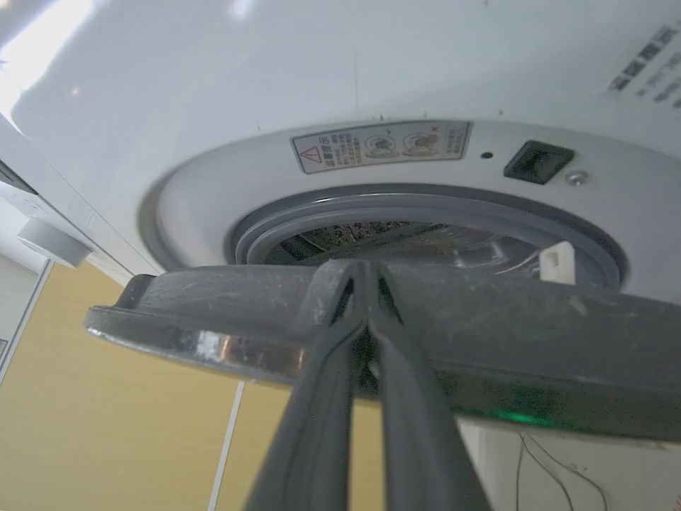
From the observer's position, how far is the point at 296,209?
212mm

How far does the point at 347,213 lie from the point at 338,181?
0.02 meters

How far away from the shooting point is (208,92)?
12.2cm

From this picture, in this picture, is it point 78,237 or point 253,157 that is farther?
point 78,237

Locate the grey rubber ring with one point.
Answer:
(419,206)

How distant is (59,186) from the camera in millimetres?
202

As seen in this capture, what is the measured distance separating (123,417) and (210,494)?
311 millimetres

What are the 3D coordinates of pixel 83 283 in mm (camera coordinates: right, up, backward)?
(-760, -82, -1070)

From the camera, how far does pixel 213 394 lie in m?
1.02

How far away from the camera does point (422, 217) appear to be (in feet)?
0.66

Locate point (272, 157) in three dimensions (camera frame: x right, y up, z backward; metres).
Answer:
(-0.033, 0.049, -0.176)

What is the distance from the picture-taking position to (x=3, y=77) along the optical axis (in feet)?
0.42

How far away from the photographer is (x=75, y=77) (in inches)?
4.91

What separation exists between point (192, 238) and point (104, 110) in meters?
0.14

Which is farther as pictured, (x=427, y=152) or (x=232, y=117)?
(x=427, y=152)

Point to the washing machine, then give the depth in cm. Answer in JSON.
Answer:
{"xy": [406, 64], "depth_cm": 10.3}

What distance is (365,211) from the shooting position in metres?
0.20

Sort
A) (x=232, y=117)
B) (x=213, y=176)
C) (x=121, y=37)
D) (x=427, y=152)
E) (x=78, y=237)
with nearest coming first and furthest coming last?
(x=121, y=37) → (x=232, y=117) → (x=427, y=152) → (x=213, y=176) → (x=78, y=237)

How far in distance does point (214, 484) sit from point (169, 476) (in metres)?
0.12
